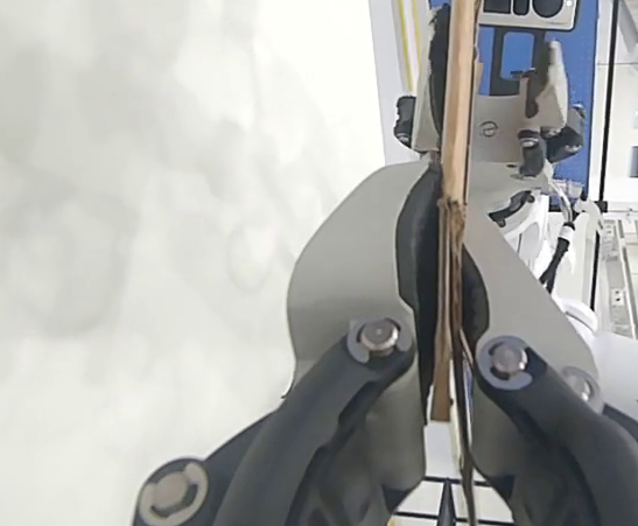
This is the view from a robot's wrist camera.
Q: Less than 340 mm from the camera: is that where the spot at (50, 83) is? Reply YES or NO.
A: YES
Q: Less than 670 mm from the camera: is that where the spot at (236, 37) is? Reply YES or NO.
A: YES
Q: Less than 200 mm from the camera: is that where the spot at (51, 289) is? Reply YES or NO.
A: NO
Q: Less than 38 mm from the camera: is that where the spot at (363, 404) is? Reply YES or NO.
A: NO
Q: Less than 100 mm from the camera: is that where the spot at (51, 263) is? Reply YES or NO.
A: NO
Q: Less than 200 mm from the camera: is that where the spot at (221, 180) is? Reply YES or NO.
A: NO
